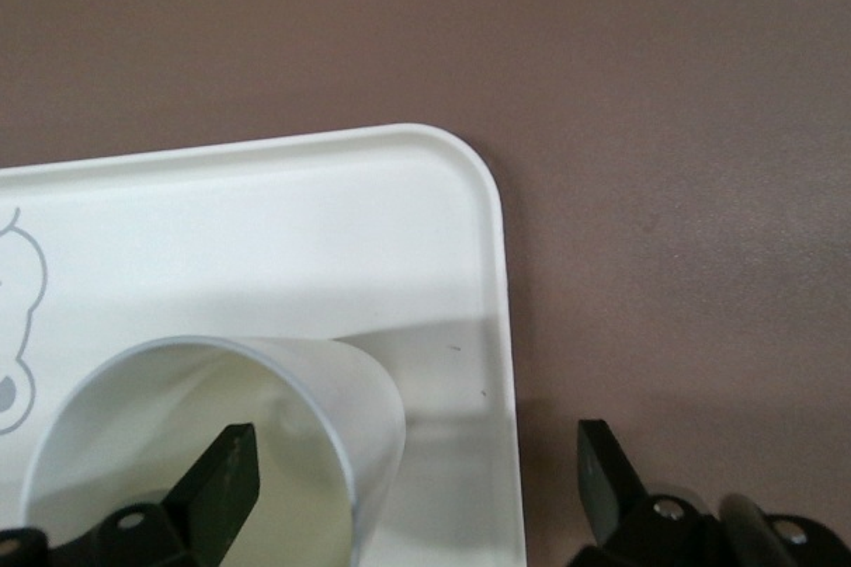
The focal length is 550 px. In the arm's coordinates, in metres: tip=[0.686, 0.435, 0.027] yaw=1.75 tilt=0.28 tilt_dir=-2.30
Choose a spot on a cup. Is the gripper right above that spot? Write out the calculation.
Cup: pixel (323, 404)
Going straight down, the gripper lands at: (417, 430)
Offset right in the image ≈ -0.010 m
Offset up in the image ≈ 0.017 m
Image right, in the arm's axes = (cos(yaw), sin(yaw)) = (cos(1.75), sin(1.75)) = (-0.178, 0.984)
Image up, in the arm's axes = (-sin(yaw), cos(yaw)) = (-0.984, -0.178)
Move = offset right × image right + offset up × image up = -0.010 × (-0.178, 0.984) + 0.017 × (-0.984, -0.178) = (-0.015, -0.013) m
New position = tip + move = (0.686, 0.435) + (-0.015, -0.013) = (0.671, 0.422) m
Distance to move = √((-0.015)² + (-0.013)²) = 0.01985 m
Lined up (within 0.02 m)? 0.01985 < 0.02, so yes
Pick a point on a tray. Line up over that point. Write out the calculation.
Tray: pixel (357, 236)
Going straight down, the gripper lands at: (417, 430)
Offset right in the image ≈ -0.027 m
Offset up in the image ≈ 0.062 m
Image right, in the arm's axes = (cos(yaw), sin(yaw)) = (cos(1.75), sin(1.75)) = (-0.178, 0.984)
Image up, in the arm's axes = (-sin(yaw), cos(yaw)) = (-0.984, -0.178)
Move = offset right × image right + offset up × image up = -0.027 × (-0.178, 0.984) + 0.062 × (-0.984, -0.178) = (-0.056, -0.038) m
New position = tip + move = (0.686, 0.435) + (-0.056, -0.038) = (0.630, 0.397) m
Distance to move = √((-0.056)² + (-0.038)²) = 0.068 m
Lined up already (within 0.02 m)? 0.068 ≥ 0.02, so no
